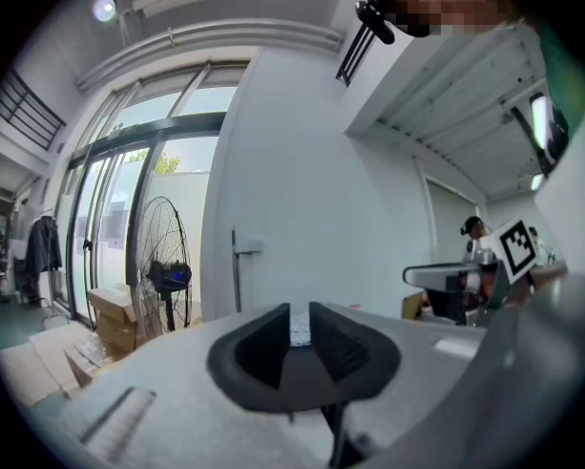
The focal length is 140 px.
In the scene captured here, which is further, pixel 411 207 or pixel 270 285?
pixel 411 207

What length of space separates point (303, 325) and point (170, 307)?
732 millimetres

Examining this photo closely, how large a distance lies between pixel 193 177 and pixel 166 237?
64.5cm

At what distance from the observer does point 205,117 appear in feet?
4.076

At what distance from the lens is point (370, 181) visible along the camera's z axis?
1215 millimetres

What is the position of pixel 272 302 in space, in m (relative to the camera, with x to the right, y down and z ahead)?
(-0.136, 0.458, 0.916)

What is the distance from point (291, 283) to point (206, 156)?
1528mm

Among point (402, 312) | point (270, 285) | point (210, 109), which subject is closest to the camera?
point (270, 285)

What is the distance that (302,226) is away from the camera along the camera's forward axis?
3.354ft

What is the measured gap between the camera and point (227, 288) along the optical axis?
860 mm

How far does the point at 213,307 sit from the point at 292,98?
2015mm

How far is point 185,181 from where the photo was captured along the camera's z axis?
1.212 meters

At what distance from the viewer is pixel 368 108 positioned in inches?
35.96

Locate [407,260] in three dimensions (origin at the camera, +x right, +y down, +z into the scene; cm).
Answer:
(114.4, 26.2, 120.4)

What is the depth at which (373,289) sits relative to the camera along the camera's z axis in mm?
1082

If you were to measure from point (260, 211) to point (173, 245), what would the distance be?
919 millimetres

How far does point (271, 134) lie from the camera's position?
3.527 ft

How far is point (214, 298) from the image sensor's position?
2.731 ft

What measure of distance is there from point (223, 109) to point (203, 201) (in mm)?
1217

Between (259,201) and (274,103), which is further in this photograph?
(274,103)

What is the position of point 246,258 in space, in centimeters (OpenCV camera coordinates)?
(-30.2, 15.8, 92.1)

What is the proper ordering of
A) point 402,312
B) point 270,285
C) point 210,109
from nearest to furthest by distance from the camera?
point 270,285 < point 402,312 < point 210,109

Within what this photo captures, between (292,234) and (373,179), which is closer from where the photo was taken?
(292,234)
